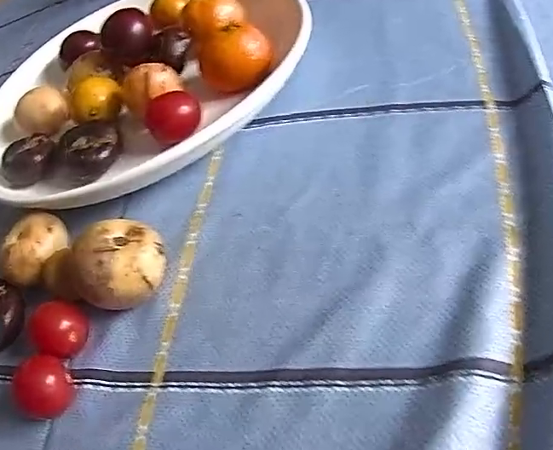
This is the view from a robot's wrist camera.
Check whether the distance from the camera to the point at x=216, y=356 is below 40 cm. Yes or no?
Yes.
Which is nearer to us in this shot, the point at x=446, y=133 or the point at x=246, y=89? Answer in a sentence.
The point at x=446, y=133 is the nearer one.
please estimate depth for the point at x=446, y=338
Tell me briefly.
Close to 20.1 cm.
